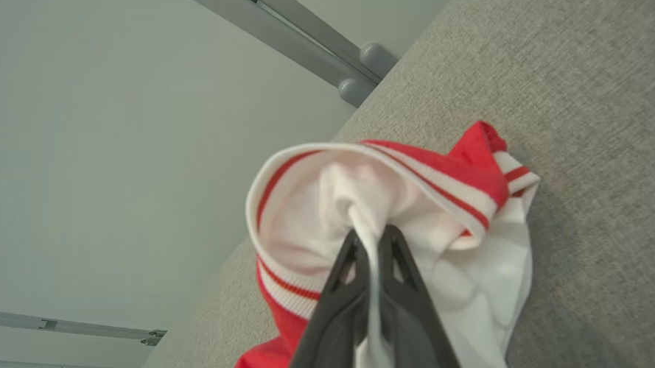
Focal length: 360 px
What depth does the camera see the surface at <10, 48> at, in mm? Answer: About 497 mm.
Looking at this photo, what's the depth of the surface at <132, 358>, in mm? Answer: About 1053 mm.
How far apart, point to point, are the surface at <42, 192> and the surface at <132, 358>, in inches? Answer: About 25 in.
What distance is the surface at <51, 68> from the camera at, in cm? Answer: About 52 cm.
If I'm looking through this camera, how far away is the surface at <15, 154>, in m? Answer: About 0.61 m.
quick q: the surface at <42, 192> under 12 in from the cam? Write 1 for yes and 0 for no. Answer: 0
